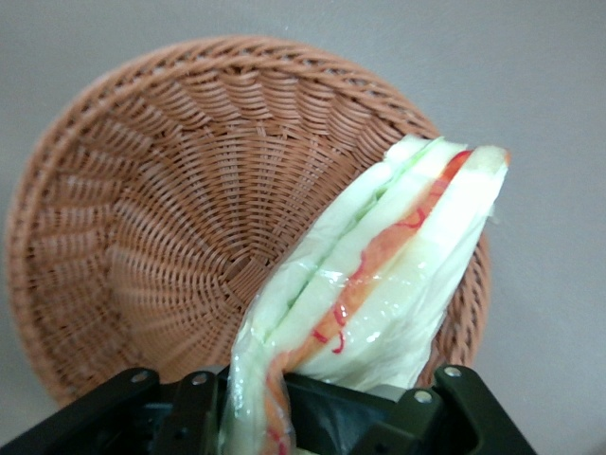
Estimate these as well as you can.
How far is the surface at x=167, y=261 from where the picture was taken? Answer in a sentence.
It's about 10.4 inches away.
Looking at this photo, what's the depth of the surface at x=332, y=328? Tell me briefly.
4.9 inches or so.
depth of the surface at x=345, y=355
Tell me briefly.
Maybe 4.8 inches.
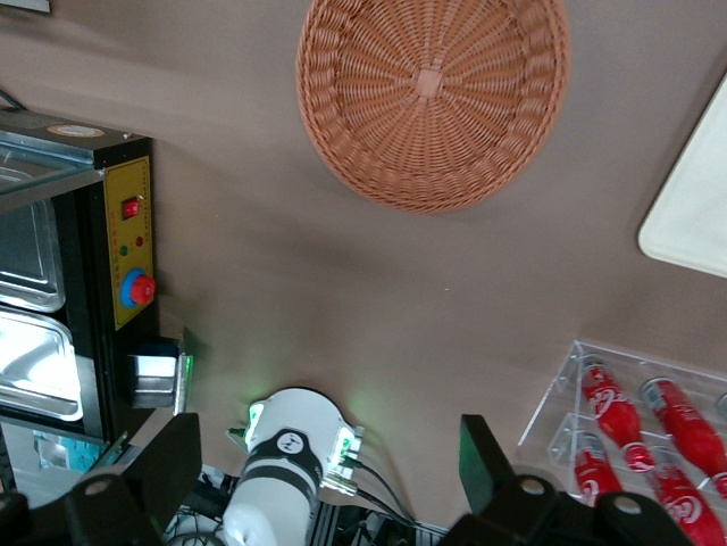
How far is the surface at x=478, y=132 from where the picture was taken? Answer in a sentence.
It's about 20.9 inches away.
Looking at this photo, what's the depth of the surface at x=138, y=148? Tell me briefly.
22.8 inches or so.
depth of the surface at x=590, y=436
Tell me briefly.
Maybe 23.4 inches.
